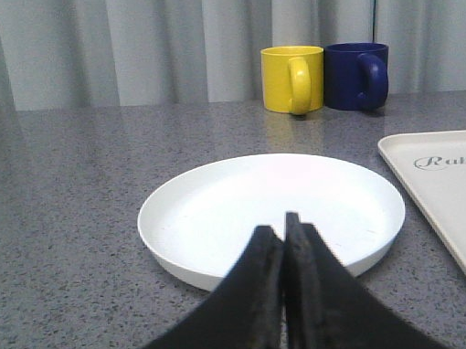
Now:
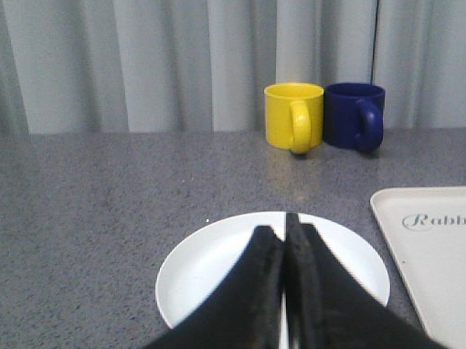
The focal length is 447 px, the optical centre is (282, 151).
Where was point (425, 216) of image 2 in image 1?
[439, 158]
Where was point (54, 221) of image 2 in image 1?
[33, 177]
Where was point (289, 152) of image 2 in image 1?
[288, 114]
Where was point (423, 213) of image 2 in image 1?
[437, 155]
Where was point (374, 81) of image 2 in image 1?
[376, 42]
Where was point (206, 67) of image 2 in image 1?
[199, 35]
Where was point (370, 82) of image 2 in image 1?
[372, 42]
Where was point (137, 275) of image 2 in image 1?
[120, 218]
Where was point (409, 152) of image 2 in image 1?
[417, 110]
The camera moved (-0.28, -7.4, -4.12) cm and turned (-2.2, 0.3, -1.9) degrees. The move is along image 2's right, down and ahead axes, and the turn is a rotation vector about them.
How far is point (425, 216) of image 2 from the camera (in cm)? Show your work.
Match in image 1: (439, 158)
Lens distortion: small
Corrected for the turn = (439, 158) rotated by (2.2, -0.3, 1.9) degrees = (436, 146)
Shift in y = 146 − 216 = -70 px
Pixels from centre = 146 − 151 = -5 px
Depth = (focal length × move down − pixels from centre × move ahead) / shift = (447 × (-7.4) − (-5) × (-4.12)) / (-70) = (-3307.8 − 20.6) / (-70) = -3328.4 / (-70) = 47.5 cm
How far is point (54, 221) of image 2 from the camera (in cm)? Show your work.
Match in image 1: (33, 177)
Lens distortion: small
Corrected for the turn = (33, 177) rotated by (2.2, -0.3, 1.9) degrees = (30, 152)
Shift in y = 152 − 221 = -69 px
Pixels from centre = 152 − 151 = 1 px
Depth = (focal length × move down − pixels from centre × move ahead) / shift = (447 × (-7.4) − 1 × (-4.12)) / (-69) = (-3307.8 − (-4.12)) / (-69) = -3303.68 / (-69) = 47.9 cm
